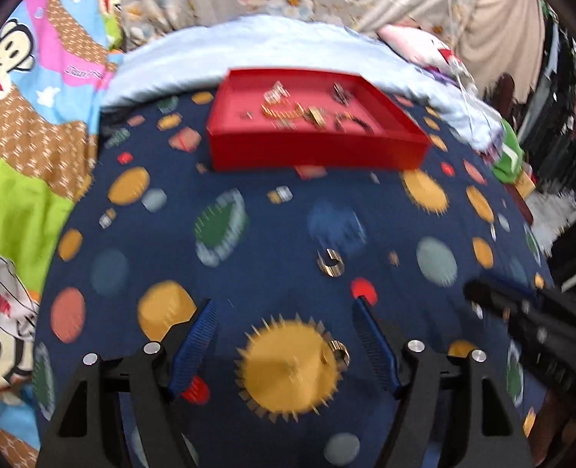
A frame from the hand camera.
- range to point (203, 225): 19.1 cm
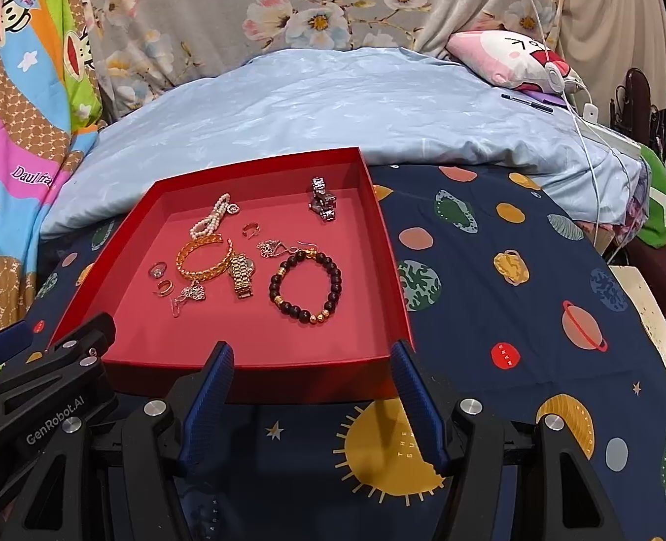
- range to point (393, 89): 57.0 cm
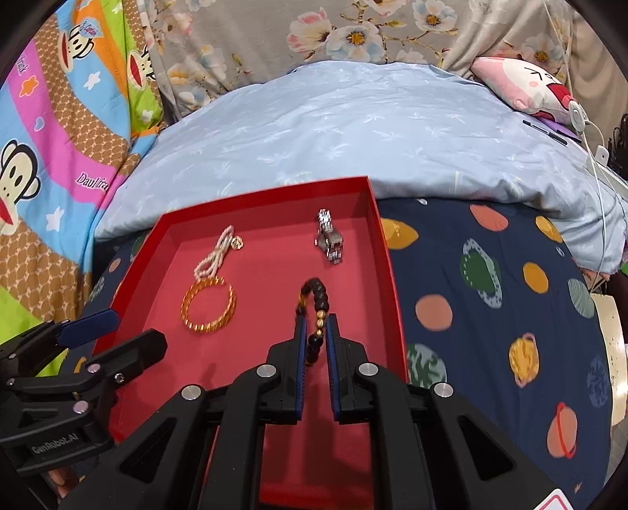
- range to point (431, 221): 22.0 cm
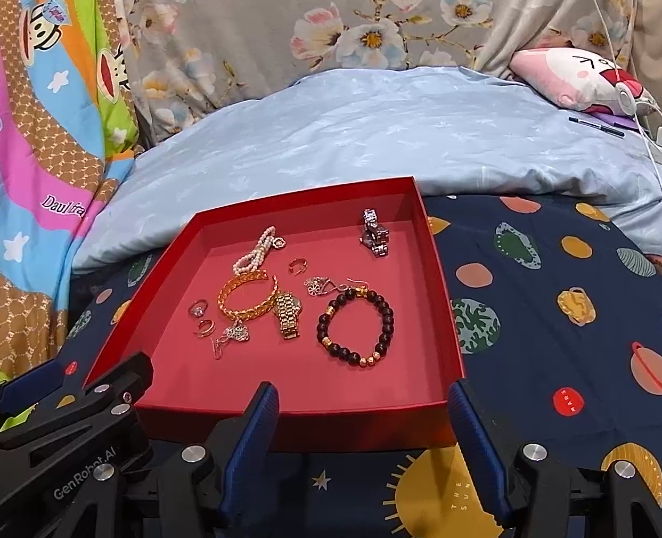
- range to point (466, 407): 9.5 cm
